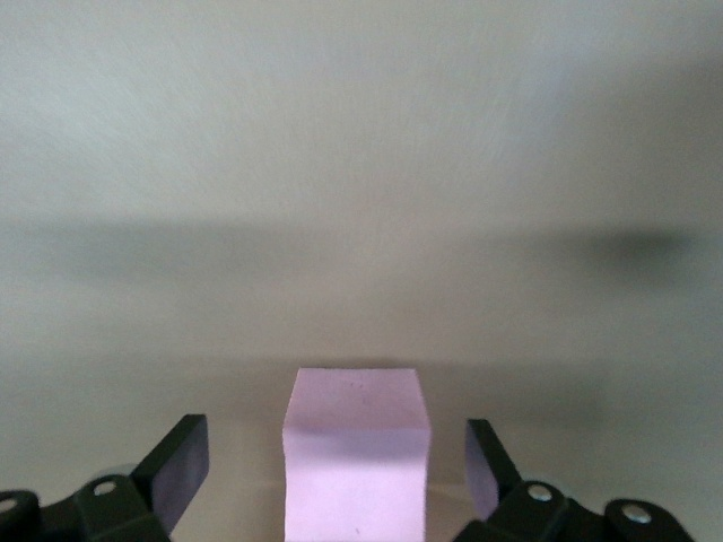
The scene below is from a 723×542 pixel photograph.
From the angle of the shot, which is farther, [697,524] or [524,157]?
[697,524]

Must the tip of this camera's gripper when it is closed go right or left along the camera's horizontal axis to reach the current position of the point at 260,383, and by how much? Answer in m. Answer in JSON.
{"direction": "left", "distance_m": 0.048}

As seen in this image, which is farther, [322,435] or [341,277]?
[341,277]

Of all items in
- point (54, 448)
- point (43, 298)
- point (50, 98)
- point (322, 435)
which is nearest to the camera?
point (322, 435)

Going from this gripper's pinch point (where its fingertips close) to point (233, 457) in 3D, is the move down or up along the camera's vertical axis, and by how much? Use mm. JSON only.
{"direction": "down", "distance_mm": 43}

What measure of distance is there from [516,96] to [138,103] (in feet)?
0.599

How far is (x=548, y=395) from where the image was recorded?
0.243 m

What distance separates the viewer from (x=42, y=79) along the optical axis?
208mm

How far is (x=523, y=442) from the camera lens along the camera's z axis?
0.249 metres

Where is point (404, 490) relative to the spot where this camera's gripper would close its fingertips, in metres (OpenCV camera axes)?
(0.028, 0.031, 0.025)

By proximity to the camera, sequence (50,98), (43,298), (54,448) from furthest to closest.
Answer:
(54,448), (43,298), (50,98)

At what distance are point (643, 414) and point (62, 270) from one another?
32.7 centimetres

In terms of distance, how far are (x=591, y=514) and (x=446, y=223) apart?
5.72 inches

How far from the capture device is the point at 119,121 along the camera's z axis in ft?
0.696

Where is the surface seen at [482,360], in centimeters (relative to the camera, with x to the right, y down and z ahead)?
(6.4, 4.6, 23.8)

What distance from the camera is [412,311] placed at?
0.763ft

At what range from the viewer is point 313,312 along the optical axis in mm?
233

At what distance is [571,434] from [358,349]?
0.132m

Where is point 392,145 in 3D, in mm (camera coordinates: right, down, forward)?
(13, -64, 214)

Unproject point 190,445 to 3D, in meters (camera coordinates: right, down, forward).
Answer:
(-0.055, 0.053, 0.137)

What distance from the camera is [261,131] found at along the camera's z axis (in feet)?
0.698

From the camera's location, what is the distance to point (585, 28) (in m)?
0.202

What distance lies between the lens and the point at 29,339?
23.7cm

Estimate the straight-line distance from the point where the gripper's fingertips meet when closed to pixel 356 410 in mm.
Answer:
33

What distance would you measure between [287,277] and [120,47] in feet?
0.440

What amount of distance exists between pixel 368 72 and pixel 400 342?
0.448ft

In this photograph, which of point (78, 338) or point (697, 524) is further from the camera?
point (697, 524)
